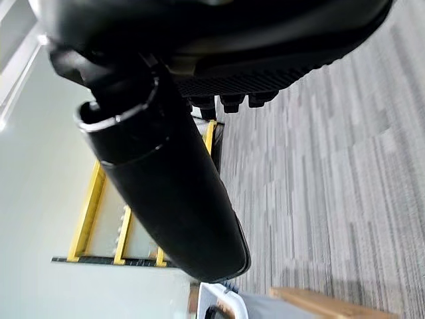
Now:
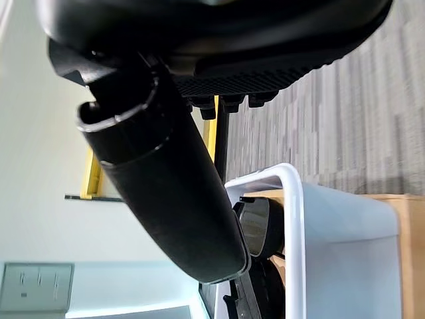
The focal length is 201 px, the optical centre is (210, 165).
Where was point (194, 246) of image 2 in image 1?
on the gripper
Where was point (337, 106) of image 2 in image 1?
[305, 198]
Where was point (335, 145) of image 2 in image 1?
[306, 235]
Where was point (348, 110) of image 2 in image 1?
[314, 205]
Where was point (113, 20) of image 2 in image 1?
on the gripper
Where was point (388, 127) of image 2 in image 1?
[345, 231]
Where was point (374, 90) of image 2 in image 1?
[332, 194]
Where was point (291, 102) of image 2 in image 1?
[269, 181]
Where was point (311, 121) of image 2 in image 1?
[286, 205]
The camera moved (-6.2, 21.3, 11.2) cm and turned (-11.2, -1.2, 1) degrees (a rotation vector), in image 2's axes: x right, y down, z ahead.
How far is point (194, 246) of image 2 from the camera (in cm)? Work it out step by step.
In image 1: it moves with the camera, so can't triangulate
Depth ≈ 8.0 cm
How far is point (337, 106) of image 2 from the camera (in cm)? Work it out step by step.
In image 1: (305, 198)
Lens distortion: small
Without the rotation = (305, 198) rotated by (11.2, 1.2, -1) degrees = (309, 157)
Shift in y = 157 - 106 = 51 px
Pixels from centre = 157 - 165 = -8 px
Depth = (focal length · move down - pixels from centre · move ahead) / shift = (201 · 21.3 - (-8) · 11.2) / 51 = (4281.3 - (-89.6)) / 51 = 4370.9 / 51 = 85.7 cm
